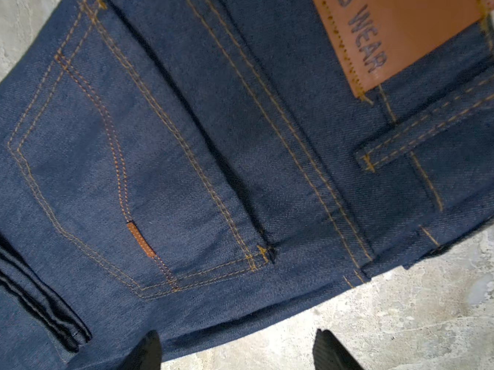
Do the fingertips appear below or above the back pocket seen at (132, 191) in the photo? below
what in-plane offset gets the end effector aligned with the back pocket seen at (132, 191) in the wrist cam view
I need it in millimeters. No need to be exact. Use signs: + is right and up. -68, +20
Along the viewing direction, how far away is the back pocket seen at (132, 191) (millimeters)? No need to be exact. 169
